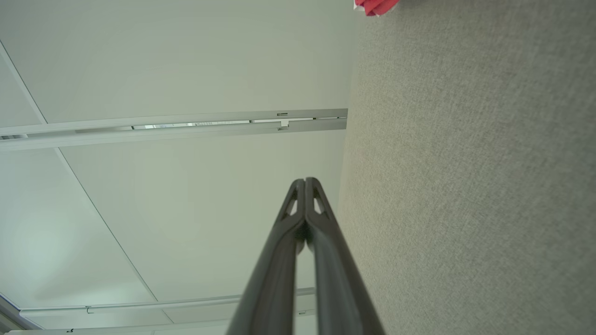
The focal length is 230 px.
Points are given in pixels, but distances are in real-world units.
1. Report the point-to-point distance between point x=239, y=282 and point x=67, y=155. Reply in plain English.
The direct distance between point x=239, y=282 and point x=67, y=155 works out to 83.3 cm.
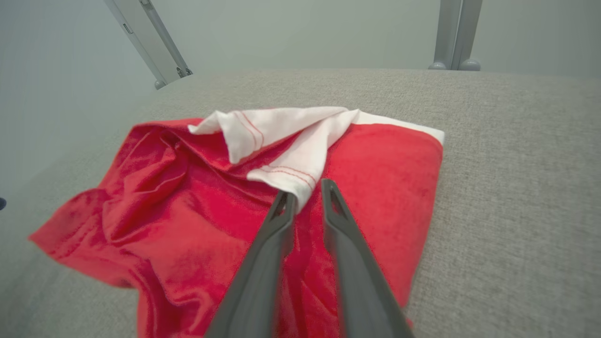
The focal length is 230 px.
2. Report the point-to-point distance between point x=392, y=81 and point x=544, y=108. Reply in plain English.
The direct distance between point x=392, y=81 and point x=544, y=108 works out to 13.3 cm.
